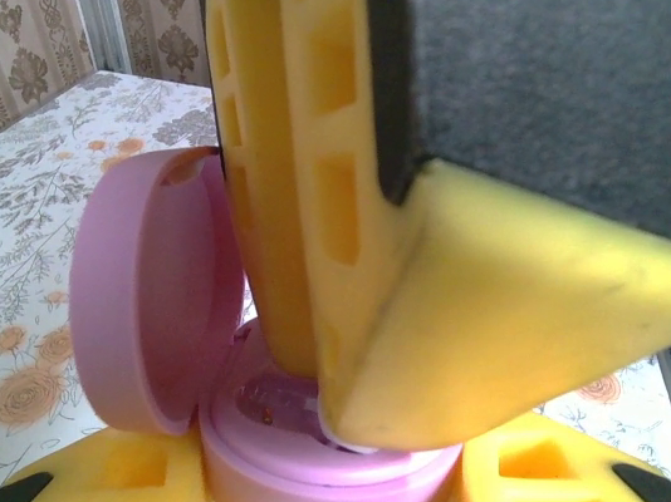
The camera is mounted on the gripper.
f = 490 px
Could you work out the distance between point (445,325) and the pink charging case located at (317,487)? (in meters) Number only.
0.033
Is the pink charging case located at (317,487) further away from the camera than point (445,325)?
Yes.
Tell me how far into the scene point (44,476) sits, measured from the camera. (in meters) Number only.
0.061
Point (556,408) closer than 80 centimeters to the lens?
Yes.
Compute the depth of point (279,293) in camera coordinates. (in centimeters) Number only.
7.1
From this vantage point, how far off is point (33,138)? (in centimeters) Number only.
55.9
